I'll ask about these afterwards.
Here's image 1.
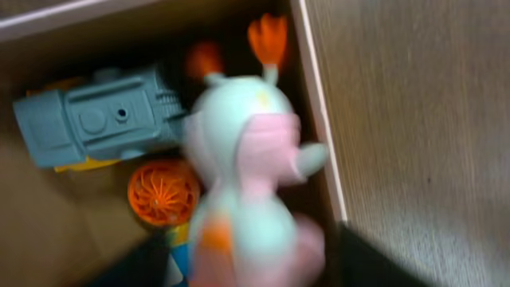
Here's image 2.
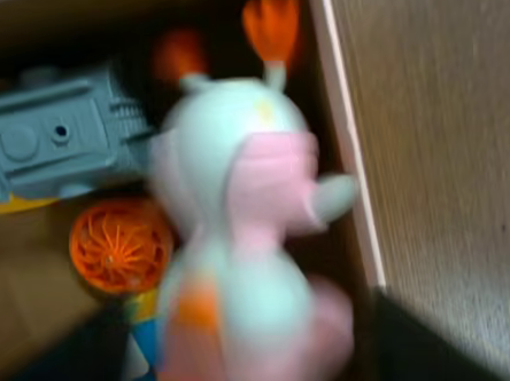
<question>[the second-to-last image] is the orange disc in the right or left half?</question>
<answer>left</answer>
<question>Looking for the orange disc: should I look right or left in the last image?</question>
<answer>left</answer>
